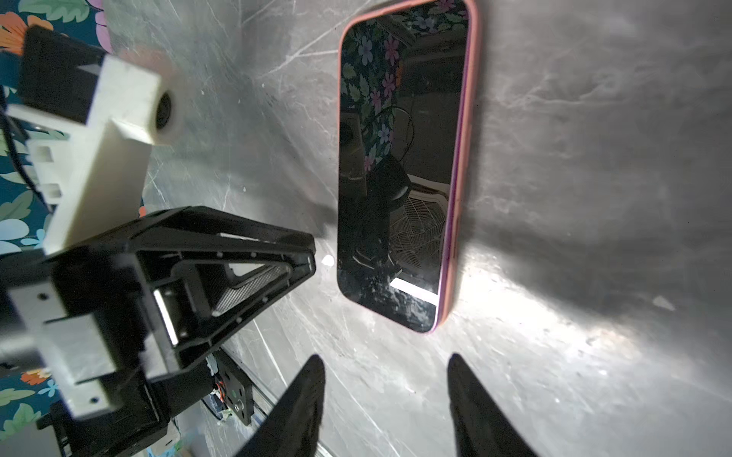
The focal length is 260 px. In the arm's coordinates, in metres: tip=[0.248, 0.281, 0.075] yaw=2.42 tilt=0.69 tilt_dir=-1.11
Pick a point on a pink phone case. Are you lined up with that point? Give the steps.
Pink phone case: pixel (448, 269)
Going straight down, the gripper lands at: (438, 305)
Error right in the picture ≈ 0.003 m
Error up in the picture ≈ 0.018 m
Picture right, in the arm's axes = (cos(yaw), sin(yaw)) = (cos(2.42), sin(2.42)) = (-0.751, 0.661)
Picture up, in the arm's axes = (-sin(yaw), cos(yaw)) = (-0.661, -0.751)
Move = error right · picture right + error up · picture up = 0.003 · (-0.751, 0.661) + 0.018 · (-0.661, -0.751) = (-0.014, -0.012) m
Goal = tip + move = (0.248, 0.281) + (-0.014, -0.012) = (0.234, 0.269) m
Distance to move = √((-0.014)² + (-0.012)²) = 0.018 m
Lined up (within 0.02 m)? 0.018 < 0.02, so yes
